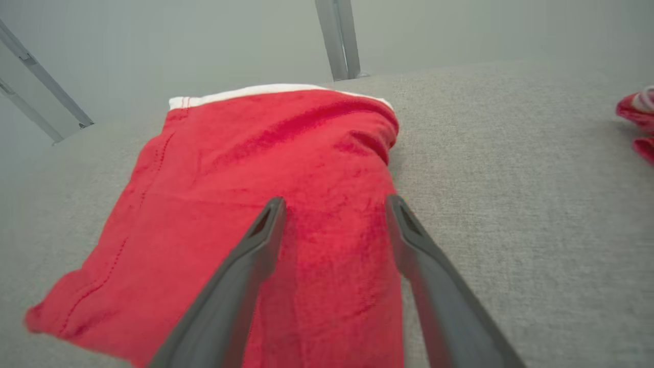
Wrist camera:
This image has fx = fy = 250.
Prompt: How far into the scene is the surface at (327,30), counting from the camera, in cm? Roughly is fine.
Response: 56 centimetres, roughly.

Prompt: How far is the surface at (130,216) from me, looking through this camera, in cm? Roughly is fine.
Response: Depth: 14 centimetres.

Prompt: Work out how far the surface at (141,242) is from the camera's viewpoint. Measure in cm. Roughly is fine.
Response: Depth: 12 centimetres.

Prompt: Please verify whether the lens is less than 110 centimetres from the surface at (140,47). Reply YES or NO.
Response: YES

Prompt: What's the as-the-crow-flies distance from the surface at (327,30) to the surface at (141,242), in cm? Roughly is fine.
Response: Around 58 centimetres, point to point.

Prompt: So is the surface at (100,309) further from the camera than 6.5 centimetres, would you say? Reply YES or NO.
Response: YES

